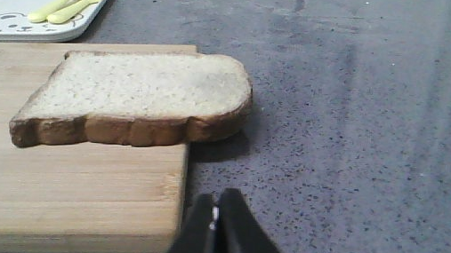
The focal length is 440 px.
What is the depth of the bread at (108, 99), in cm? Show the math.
Actual size ≈ 13.8 cm
Edges: (28, 99), (251, 99)
Apparent size = 251 − 28 = 223 px
Depth = focal length × actual size / apparent size = 440 × 13.8 / 223 = 27.2 cm
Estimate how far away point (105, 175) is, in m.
0.23
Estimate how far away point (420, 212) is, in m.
0.23
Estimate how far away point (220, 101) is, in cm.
27.1
